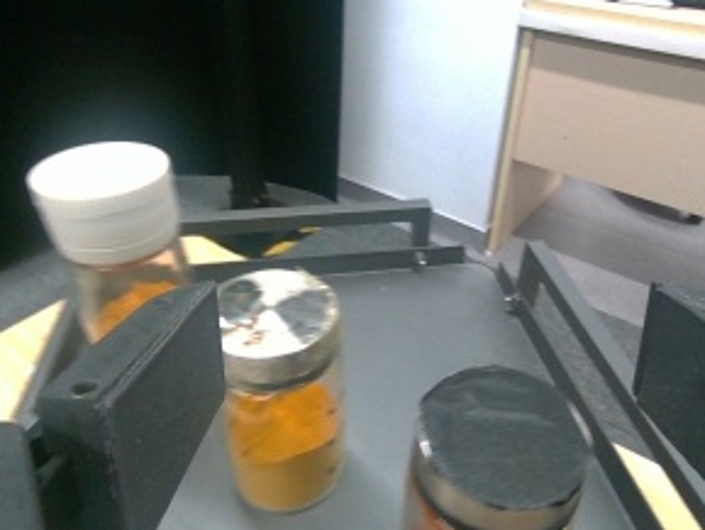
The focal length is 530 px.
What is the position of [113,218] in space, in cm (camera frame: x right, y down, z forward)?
(-9.9, -1.9, 22.6)

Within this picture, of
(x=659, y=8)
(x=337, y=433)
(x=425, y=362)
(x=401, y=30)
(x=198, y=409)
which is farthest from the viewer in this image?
(x=401, y=30)

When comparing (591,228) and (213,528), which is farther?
(591,228)

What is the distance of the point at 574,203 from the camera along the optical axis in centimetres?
211.1

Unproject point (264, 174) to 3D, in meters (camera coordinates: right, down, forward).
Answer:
(-0.271, -0.281, 1.681)

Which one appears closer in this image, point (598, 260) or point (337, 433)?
point (337, 433)

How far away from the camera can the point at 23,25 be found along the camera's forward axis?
1.30 m

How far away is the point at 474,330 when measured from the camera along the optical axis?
35.8cm

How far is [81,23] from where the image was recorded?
1.39 m

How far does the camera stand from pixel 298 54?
4.794 feet

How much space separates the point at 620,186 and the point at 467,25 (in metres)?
0.68

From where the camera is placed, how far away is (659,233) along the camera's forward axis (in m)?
1.91

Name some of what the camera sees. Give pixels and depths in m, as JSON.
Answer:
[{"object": "dark-lidded jar", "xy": [498, 450], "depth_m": 0.157}]

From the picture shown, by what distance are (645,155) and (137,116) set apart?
145.5 centimetres

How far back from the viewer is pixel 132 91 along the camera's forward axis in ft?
5.04

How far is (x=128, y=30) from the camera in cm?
146.3

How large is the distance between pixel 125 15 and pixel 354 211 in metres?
1.36

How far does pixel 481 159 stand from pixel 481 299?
1.52 m
